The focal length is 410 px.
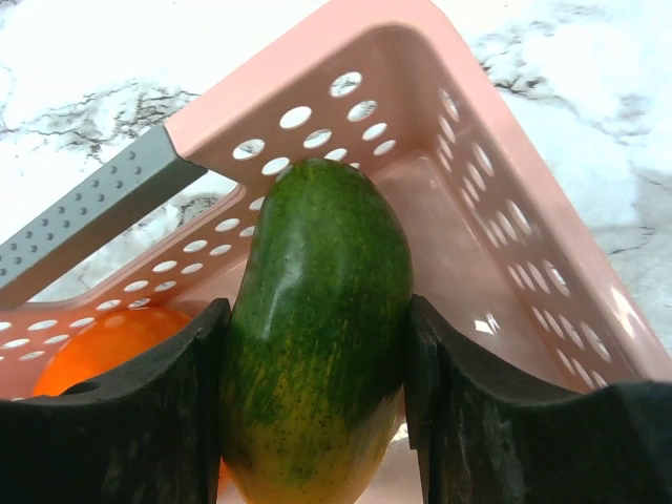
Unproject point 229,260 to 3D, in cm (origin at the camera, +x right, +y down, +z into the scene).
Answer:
(-4.4, 0.3, 16.9)

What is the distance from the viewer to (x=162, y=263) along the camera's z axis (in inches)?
5.50

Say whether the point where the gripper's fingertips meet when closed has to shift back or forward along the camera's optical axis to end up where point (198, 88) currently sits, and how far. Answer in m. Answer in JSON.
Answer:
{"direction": "forward", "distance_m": 0.043}

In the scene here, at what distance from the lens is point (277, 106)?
0.091 m

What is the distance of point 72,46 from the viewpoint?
0.703 feet

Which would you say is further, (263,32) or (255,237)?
(263,32)

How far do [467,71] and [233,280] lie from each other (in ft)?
0.425

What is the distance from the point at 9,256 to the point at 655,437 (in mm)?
134

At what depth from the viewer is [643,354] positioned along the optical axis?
3.17 inches

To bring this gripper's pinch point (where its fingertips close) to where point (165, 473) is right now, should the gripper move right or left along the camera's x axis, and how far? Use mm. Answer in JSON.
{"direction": "left", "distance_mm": 25}

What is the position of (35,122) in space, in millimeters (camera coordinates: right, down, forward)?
(-163, -71, 220)

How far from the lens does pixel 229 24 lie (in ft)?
0.619

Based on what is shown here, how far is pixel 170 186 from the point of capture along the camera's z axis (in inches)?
3.87

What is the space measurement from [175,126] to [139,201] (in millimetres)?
20

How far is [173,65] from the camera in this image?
196 millimetres

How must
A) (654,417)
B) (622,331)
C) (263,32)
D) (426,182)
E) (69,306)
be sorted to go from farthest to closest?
(263,32), (426,182), (69,306), (622,331), (654,417)

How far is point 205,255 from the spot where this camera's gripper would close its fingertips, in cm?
4.5

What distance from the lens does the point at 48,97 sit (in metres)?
0.218

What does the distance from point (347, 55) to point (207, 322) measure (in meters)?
0.077

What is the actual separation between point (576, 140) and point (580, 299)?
0.084 meters

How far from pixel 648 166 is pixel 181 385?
16.2cm

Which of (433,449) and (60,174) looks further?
(60,174)

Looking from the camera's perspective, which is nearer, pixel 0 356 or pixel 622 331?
pixel 622 331

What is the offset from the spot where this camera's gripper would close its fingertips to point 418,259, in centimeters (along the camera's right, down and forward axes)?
(3.8, -1.6, 1.2)

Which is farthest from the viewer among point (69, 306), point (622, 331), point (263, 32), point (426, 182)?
point (263, 32)

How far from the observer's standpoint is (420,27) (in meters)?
0.082

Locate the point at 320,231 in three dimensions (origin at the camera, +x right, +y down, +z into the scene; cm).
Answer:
(-0.4, -0.6, 10.5)
